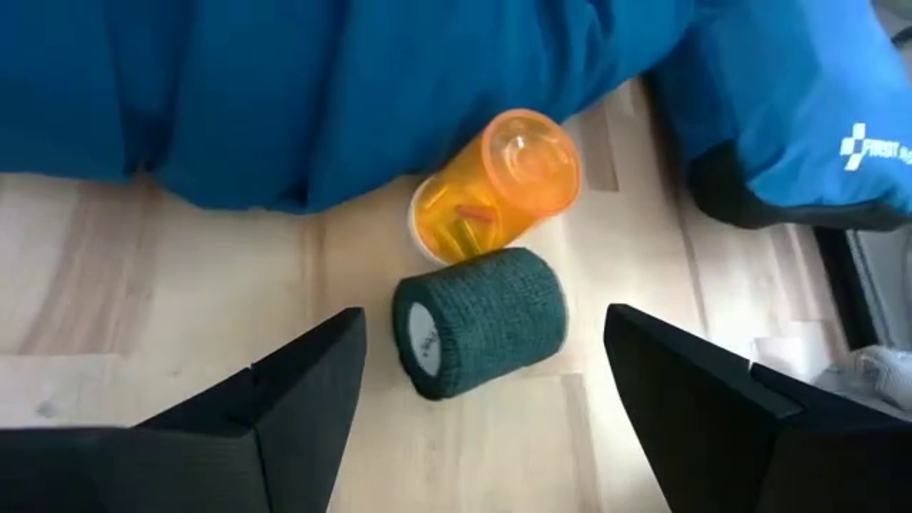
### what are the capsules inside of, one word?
bottle

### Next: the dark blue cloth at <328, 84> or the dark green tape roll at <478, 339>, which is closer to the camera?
dark blue cloth

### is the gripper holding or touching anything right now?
No, nothing, the jaws are open

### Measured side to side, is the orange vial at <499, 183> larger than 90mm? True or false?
false

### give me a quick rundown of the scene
Two black gripper jaws are open over a light wood surface, with a dark green wrap roll lying between and just beyond them. An orange translucent bottle with capsules inside sits against the roll, and blue fabric runs along the top. A blue item with a white cross logo is at the upper right.

